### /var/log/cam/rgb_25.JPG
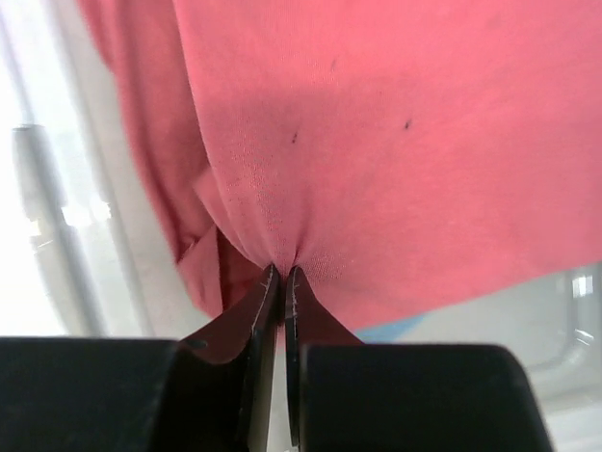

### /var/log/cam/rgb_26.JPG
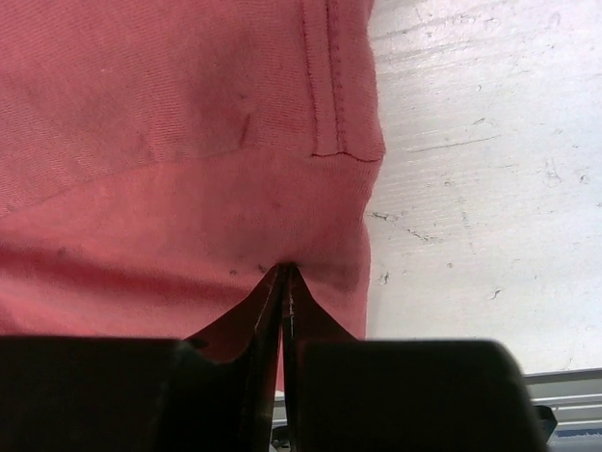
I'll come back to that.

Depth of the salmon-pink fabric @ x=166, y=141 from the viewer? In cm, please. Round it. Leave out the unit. 12
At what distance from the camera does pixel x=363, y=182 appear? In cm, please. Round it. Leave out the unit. 12
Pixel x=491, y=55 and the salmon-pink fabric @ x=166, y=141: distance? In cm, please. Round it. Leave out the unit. 9
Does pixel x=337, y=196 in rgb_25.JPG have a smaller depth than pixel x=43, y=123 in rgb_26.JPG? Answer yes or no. no
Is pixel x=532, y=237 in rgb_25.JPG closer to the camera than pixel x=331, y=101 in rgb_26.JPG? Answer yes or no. no
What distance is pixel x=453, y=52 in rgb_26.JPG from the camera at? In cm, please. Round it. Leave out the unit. 10
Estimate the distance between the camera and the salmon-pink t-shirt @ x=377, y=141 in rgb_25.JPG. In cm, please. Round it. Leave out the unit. 20
